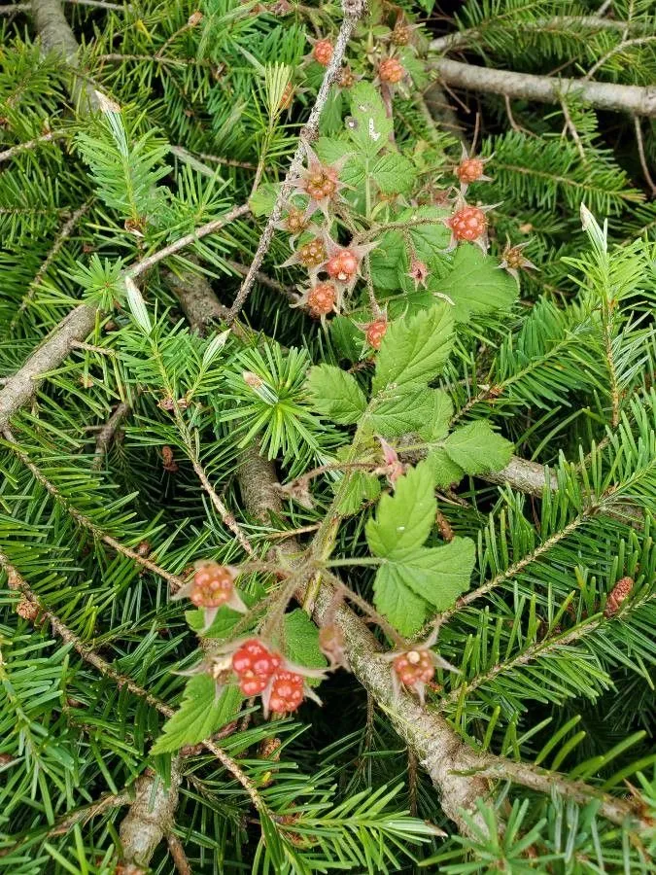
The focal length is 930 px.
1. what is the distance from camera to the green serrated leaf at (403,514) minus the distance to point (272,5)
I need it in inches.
-3.5
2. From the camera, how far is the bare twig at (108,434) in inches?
11.1
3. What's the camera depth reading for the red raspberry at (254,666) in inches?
7.5
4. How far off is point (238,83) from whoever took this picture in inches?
11.9
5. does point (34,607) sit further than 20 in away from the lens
no
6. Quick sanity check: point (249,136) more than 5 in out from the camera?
yes
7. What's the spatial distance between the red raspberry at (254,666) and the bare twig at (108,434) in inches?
4.5
